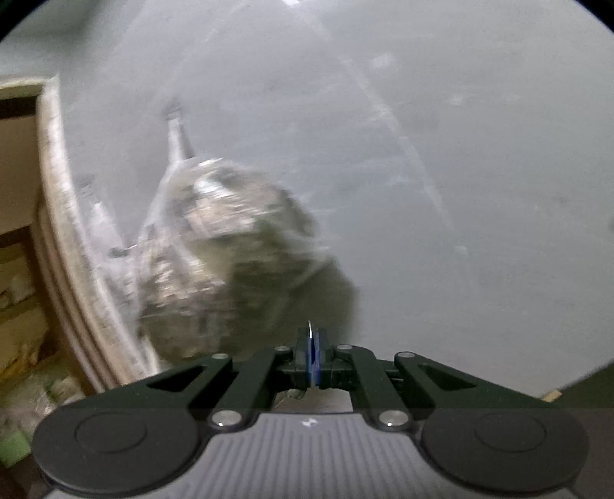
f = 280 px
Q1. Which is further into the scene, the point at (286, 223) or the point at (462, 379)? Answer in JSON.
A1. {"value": "point at (286, 223)"}

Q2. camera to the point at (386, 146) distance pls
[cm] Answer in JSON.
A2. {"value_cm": 30.9}

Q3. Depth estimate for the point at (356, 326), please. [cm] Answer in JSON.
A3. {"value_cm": 37.3}

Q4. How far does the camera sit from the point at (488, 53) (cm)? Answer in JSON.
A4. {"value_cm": 23.2}

